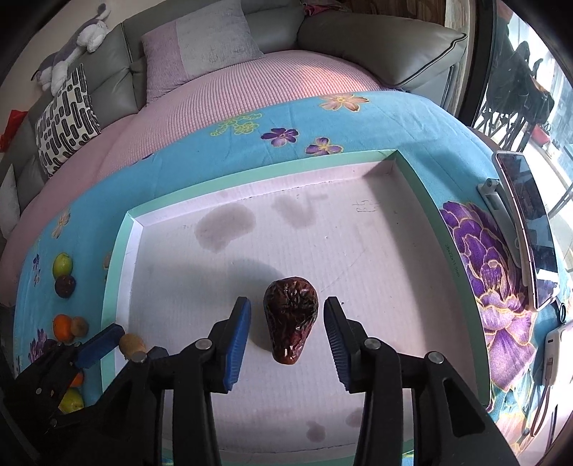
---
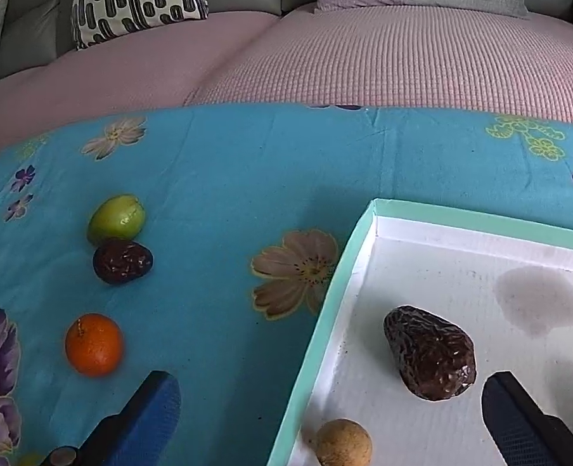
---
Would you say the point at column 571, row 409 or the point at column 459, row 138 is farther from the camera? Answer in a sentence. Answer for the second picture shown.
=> I think the point at column 459, row 138.
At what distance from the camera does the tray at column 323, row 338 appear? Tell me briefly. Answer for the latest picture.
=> About 18 cm from the camera.
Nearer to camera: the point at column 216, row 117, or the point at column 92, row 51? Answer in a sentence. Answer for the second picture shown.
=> That's the point at column 216, row 117.
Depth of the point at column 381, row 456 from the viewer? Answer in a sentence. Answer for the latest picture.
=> Its depth is about 15 cm.
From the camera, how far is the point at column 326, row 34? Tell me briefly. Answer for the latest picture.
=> Around 54 cm.
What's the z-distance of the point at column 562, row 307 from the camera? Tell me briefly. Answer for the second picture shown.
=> Approximately 18 cm.
